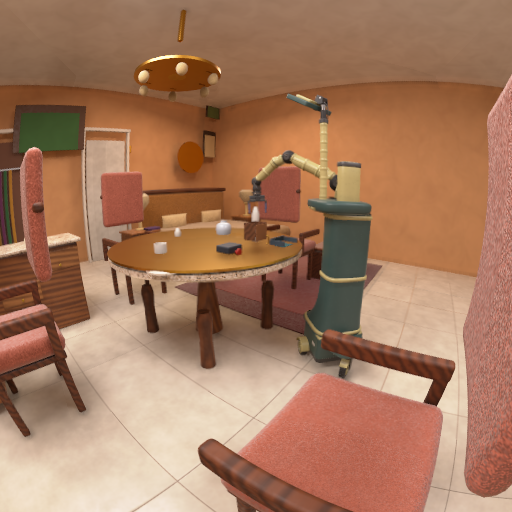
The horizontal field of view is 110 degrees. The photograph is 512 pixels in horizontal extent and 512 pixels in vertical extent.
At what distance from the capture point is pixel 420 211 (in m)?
3.808

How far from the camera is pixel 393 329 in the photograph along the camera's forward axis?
2117 millimetres

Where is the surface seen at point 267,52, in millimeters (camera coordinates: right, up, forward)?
(166, 2941, 3058)

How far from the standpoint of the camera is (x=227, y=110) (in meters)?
5.772

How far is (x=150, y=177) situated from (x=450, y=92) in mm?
5895

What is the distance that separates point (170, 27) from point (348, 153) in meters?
3.544

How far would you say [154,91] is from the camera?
14.217 ft

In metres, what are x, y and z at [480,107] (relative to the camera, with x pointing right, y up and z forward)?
(3.618, 2.393, 2.709)

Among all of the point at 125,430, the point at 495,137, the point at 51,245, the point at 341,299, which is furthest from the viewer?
the point at 51,245

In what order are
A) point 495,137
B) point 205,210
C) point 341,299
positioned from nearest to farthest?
point 495,137 < point 341,299 < point 205,210

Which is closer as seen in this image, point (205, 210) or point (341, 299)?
point (341, 299)

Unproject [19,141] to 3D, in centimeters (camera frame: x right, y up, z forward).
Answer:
(-363.0, 175.7, 265.6)

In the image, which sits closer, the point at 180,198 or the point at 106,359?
the point at 106,359

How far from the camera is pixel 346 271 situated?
151.4cm

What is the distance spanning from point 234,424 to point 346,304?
967 mm

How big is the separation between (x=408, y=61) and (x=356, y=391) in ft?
13.946

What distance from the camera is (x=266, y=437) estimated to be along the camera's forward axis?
603mm

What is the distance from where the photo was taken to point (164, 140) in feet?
16.879

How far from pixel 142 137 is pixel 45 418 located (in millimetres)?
5127

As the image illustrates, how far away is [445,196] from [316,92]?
10.045 feet

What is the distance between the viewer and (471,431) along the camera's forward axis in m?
0.241

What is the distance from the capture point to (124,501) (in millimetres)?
671

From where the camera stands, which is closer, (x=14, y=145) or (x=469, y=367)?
(x=469, y=367)
